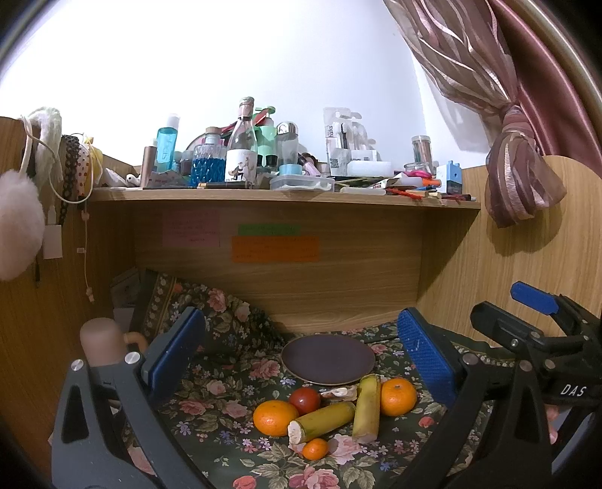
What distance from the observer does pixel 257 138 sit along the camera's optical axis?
44.1cm

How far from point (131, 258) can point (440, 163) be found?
870 mm

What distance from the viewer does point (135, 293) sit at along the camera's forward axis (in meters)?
0.44

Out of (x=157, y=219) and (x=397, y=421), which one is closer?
(x=397, y=421)

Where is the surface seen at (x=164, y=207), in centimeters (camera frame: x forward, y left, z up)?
(47.8, 32.2, 8.3)

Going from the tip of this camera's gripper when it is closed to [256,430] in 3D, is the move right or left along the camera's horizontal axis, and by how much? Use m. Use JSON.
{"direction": "left", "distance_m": 0.063}

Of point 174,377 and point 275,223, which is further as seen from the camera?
point 275,223

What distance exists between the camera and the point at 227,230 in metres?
0.51

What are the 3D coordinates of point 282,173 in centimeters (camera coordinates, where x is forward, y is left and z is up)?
(32.9, 2.6, 10.1)

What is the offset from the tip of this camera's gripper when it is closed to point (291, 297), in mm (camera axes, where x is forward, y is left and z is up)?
(428, 22, -101)

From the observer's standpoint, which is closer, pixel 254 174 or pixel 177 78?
pixel 254 174

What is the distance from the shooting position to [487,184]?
304mm

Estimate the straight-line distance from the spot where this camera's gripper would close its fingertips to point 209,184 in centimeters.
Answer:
24.6

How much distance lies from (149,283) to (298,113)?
51.3 cm

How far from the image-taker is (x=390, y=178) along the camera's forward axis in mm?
345

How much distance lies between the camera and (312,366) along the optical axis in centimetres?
42.0

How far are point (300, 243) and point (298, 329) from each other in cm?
22.3

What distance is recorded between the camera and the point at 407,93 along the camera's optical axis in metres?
0.57

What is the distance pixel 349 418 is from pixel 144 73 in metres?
0.92

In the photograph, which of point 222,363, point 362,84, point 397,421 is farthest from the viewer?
point 362,84

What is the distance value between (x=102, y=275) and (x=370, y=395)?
0.50m

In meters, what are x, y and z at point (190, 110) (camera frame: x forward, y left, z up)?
(0.470, 0.281, 0.336)

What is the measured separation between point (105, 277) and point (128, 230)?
0.15m

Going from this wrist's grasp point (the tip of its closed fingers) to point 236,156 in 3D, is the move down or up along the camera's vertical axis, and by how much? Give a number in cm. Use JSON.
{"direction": "up", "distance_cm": 16.6}

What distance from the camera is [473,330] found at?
0.39 meters

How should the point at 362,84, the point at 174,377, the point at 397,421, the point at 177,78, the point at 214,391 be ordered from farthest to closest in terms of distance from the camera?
the point at 362,84
the point at 177,78
the point at 214,391
the point at 397,421
the point at 174,377

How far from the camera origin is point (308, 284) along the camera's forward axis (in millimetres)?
563
